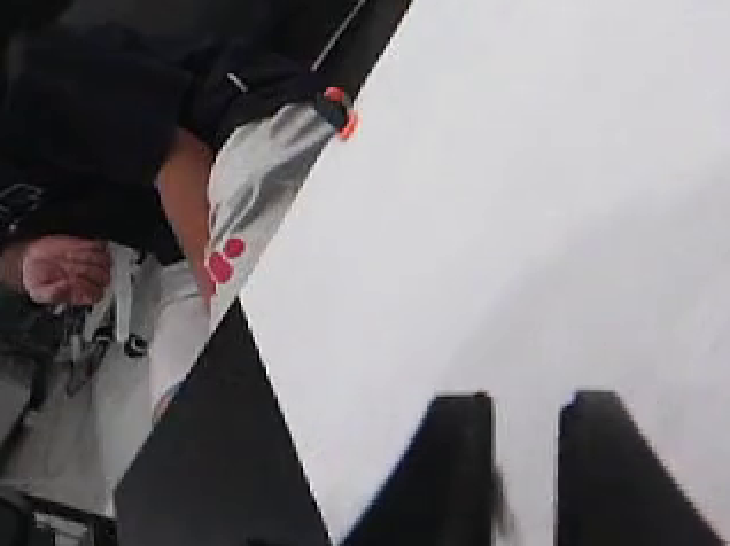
The front-to-back separation from pixel (212, 414) back to pixel (120, 8) is 34 inches.
The distance from the camera to pixel (533, 150) is 19 inches.
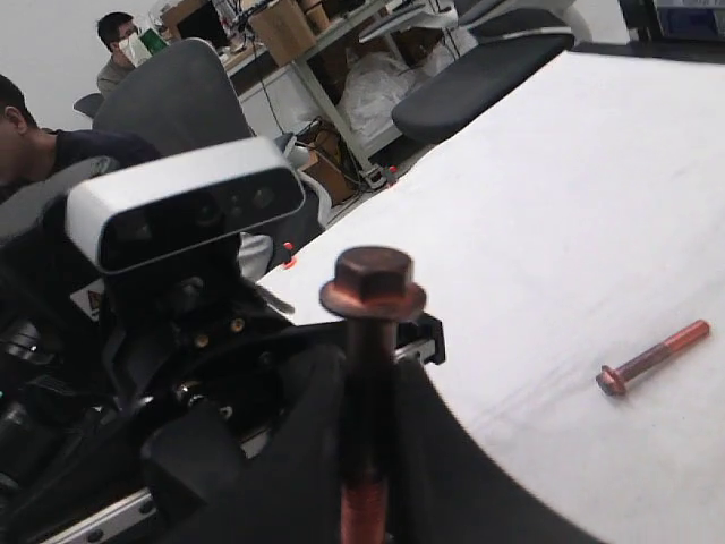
The front-to-back separation from pixel (568, 287) back to pixel (54, 152) is 34 inches.
The distance from the camera to pixel (161, 217) is 6 inches.
